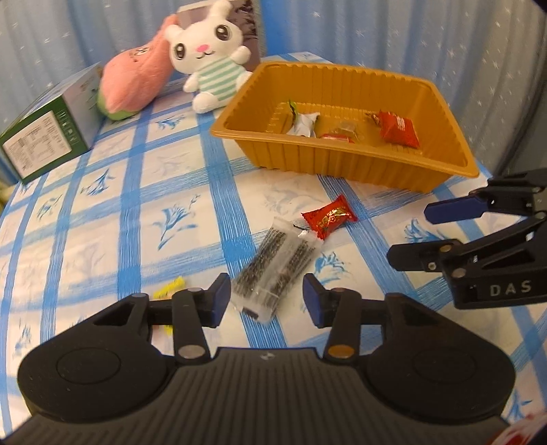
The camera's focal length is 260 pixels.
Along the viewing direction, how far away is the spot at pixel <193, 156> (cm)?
around 32.2 cm

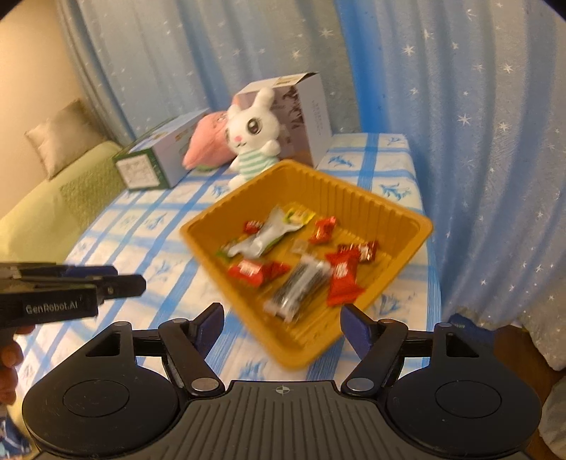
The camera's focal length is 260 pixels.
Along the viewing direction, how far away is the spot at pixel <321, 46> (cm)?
around 48.5 cm

